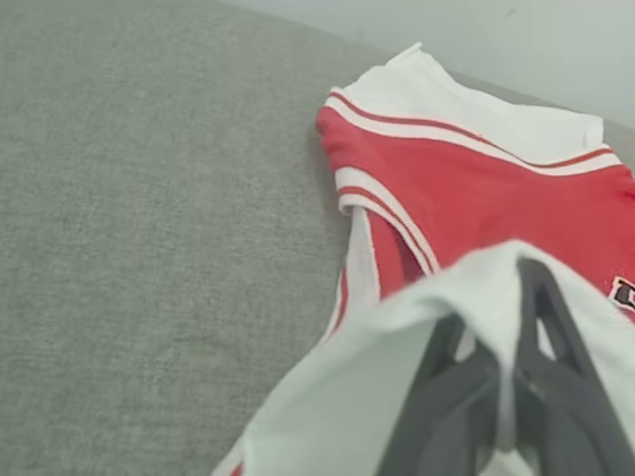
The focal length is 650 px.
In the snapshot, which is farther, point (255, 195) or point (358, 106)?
point (358, 106)

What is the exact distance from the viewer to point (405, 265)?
22.8 centimetres

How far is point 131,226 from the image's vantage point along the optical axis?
0.229m

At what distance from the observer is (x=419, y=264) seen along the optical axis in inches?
9.05

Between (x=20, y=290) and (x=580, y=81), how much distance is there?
554 millimetres

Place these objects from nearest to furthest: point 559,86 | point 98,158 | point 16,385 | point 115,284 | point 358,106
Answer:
point 16,385 < point 115,284 < point 98,158 < point 358,106 < point 559,86

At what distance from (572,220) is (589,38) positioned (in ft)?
1.183

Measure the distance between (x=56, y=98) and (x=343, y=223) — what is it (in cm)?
11.6

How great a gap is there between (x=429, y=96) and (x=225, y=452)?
0.735 feet

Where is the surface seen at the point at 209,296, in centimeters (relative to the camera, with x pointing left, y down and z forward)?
(3.3, 1.8, 21.4)

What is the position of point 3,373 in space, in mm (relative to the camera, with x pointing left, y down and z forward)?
(78, 35, 184)

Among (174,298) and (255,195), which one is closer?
(174,298)

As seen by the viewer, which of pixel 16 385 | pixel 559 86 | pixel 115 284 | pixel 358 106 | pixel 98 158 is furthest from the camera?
pixel 559 86

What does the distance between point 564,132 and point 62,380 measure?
28.1cm

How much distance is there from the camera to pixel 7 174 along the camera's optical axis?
0.233 metres

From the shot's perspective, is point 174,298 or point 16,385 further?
point 174,298

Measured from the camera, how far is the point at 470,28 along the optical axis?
1.881 ft

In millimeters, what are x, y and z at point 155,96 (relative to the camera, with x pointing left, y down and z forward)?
(64, -58, 286)

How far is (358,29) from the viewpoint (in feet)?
1.892

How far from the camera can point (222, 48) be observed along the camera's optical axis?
33.9 centimetres

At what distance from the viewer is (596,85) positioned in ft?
1.980

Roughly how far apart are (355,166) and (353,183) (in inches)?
0.51

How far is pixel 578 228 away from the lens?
0.957ft
